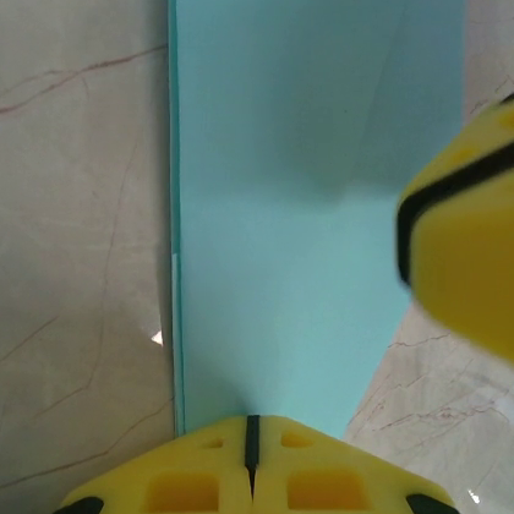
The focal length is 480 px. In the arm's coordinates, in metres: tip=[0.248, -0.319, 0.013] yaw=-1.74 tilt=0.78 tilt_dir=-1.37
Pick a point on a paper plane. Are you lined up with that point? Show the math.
Paper plane: pixel (291, 212)
Going straight down, the gripper lands at: (242, 438)
Gap right in the image ≈ 0.013 m
Gap up in the image ≈ 0.044 m
Image right, in the arm's axes = (cos(yaw), sin(yaw)) = (cos(-1.74), sin(-1.74)) = (-0.168, -0.986)
Image up, in the arm's axes = (-sin(yaw), cos(yaw)) = (0.986, -0.168)
Move = gap right × image right + gap up × image up = 0.013 × (-0.168, -0.986) + 0.044 × (0.986, -0.168) = (0.041, -0.020) m
New position = tip + move = (0.248, -0.319) + (0.041, -0.020) = (0.289, -0.339) m
Length of the move = √(0.041² + (-0.020)²) = 0.046 m
Lined up (within 0.02 m)? 0.046 ≥ 0.02, so no
